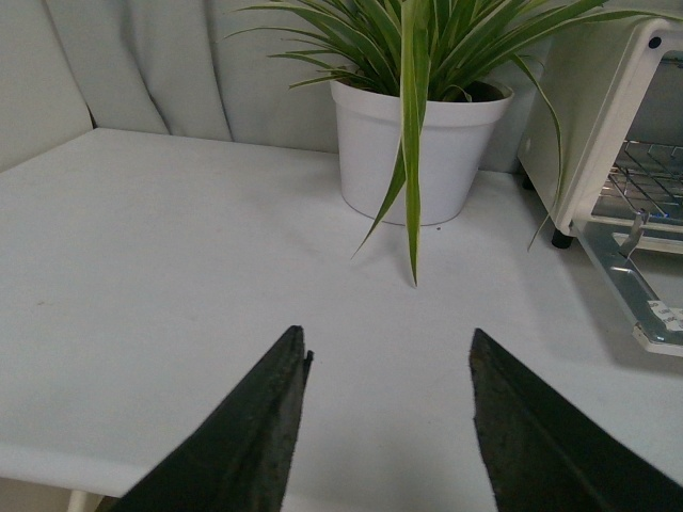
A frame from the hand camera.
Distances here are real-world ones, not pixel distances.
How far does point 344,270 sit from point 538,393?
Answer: 298 mm.
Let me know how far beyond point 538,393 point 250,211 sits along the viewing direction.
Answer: 378 mm.
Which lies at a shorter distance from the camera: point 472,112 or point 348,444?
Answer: Point 348,444.
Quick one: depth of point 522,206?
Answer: 501 mm.
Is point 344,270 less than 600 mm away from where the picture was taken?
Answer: Yes.
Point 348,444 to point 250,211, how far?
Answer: 287 mm.
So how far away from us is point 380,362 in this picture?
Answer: 284 mm.
